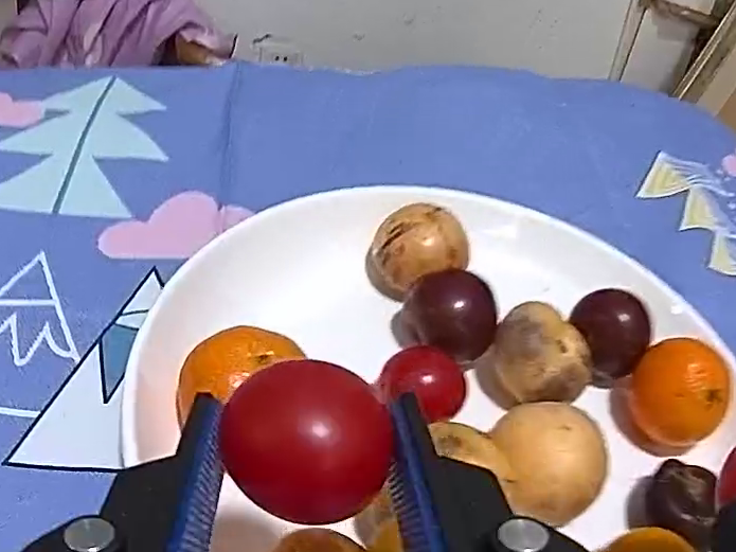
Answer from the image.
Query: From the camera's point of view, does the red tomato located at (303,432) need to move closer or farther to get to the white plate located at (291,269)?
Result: farther
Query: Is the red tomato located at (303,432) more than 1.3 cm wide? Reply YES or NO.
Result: YES
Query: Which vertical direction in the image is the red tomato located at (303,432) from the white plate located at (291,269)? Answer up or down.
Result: down
